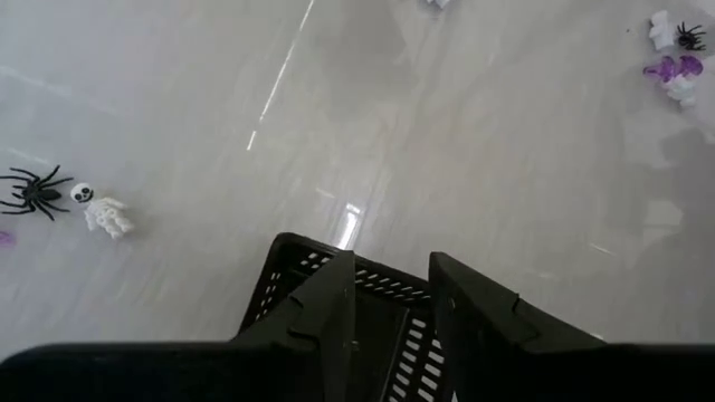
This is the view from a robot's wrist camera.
Which object, point <385, 257> or point <545, 174>, has more distance to the camera?
Point <545, 174> is further away.

Depth-wise, point <660, 332> or point <0, 233>: which comes first?
Point <0, 233>, it seems.

depth check: point <436, 292> vs the black plastic spider at pixel <31, 191>, which is farther
The black plastic spider at pixel <31, 191> lies farther out.

At what distance from the camera does point <220, 264> appear?
Depth: 8.4 in.

Please report the distance between the lens and point <418, 88>.
10.4 in.

How far is point <385, 257> away from point <418, 88>?
roughly 4.9 in

Now find how far point <545, 174> is from the black plastic spider at pixel <31, 191>.
~13.2 in

